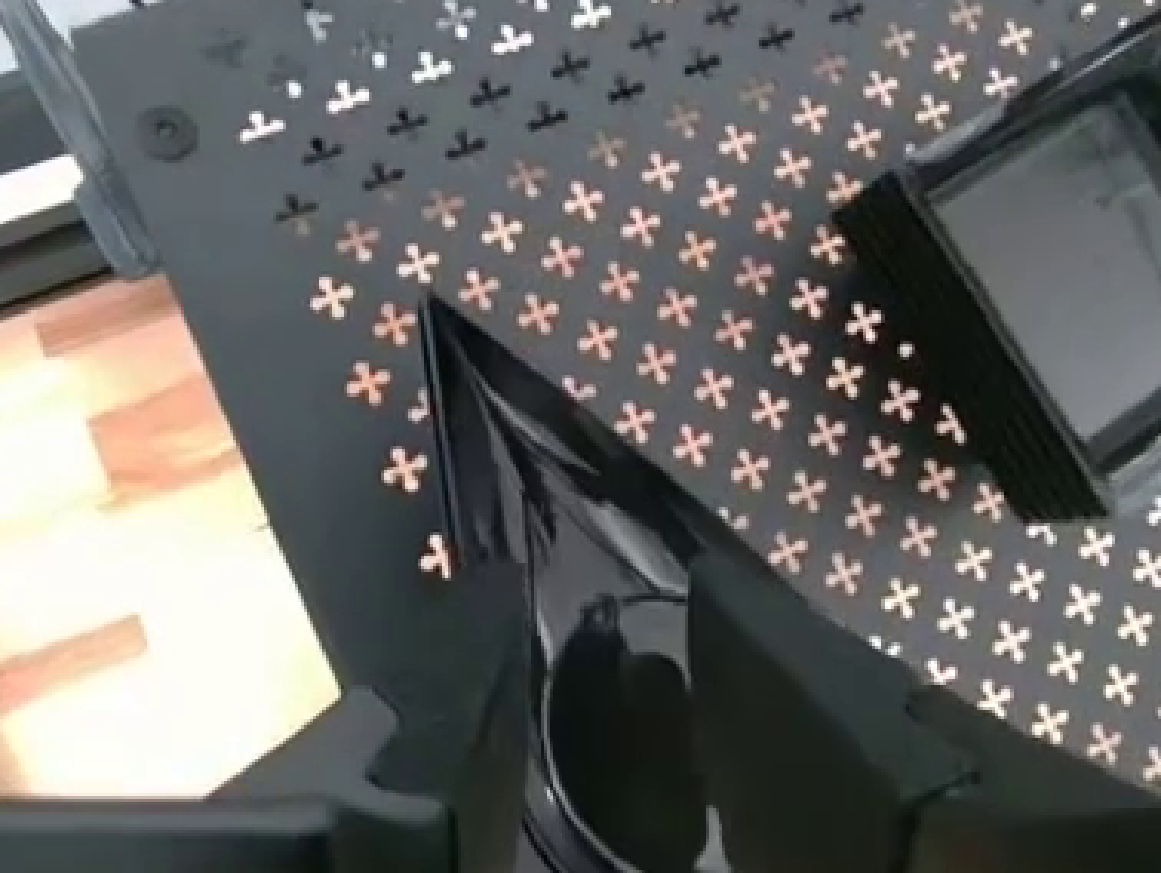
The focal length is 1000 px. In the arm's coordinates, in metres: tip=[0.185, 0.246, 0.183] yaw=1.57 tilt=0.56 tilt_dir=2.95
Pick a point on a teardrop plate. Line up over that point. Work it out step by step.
Teardrop plate: pixel (523, 490)
Going straight down, the gripper lands at: (542, 620)
Gap right in the image ~ -0.005 m
Gap up in the image ~ 0.020 m
Image right, in the arm's axes = (cos(yaw), sin(yaw)) = (cos(1.57), sin(1.57)) = (0.001, 1.000)
Image up, in the arm's axes = (-sin(yaw), cos(yaw)) = (-1.000, 0.001)
Move = gap right * image right + gap up * image up = -0.005 * (0.001, 1.000) + 0.020 * (-1.000, 0.001) = (-0.020, -0.005) m
Target = tip + move = (0.185, 0.246) + (-0.020, -0.005) = (0.165, 0.241) m
Length of the move = sqrt((-0.020)**2 + (-0.005)**2) = 0.021 m
Lined up before moving (within 0.02 m)? 0.021 >= 0.02, so no
